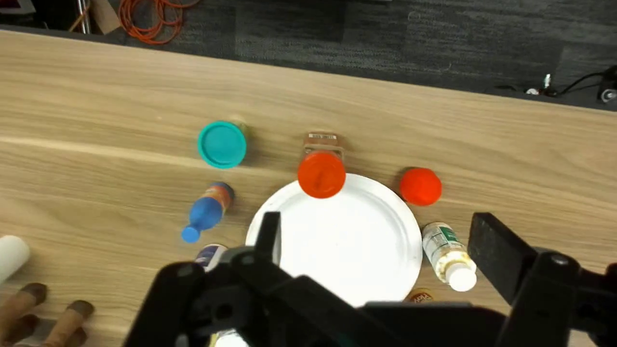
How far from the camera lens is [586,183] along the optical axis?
1.356 ft

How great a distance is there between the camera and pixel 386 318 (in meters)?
0.089

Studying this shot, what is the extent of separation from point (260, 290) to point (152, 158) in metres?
0.382

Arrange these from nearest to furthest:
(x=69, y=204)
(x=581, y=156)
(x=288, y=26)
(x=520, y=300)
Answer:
(x=520, y=300) < (x=581, y=156) < (x=69, y=204) < (x=288, y=26)

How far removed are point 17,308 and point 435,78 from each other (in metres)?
1.396

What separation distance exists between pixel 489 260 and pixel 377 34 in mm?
1369

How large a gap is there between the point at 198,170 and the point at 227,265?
0.339 meters

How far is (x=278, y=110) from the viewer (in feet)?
1.331

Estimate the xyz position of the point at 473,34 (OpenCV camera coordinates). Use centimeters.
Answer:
(61.8, -53.5, 134.3)

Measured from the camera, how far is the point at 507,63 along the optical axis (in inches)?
53.51

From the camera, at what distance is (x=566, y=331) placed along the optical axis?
3.11 inches

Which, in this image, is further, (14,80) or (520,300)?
(14,80)

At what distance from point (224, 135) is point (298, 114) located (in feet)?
0.293

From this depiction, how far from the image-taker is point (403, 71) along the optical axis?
1396 mm

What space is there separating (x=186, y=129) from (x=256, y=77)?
0.344ft

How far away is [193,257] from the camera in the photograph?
0.471m

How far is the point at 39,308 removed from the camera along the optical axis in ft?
1.670

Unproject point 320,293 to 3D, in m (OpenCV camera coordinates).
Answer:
(0.003, 0.031, 0.091)

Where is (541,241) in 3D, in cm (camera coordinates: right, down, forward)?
(28.6, 8.1, 43.8)

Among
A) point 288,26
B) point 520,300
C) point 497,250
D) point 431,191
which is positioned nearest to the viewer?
point 520,300

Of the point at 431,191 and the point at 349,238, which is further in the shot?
the point at 349,238

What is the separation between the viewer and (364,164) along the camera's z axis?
42.0cm
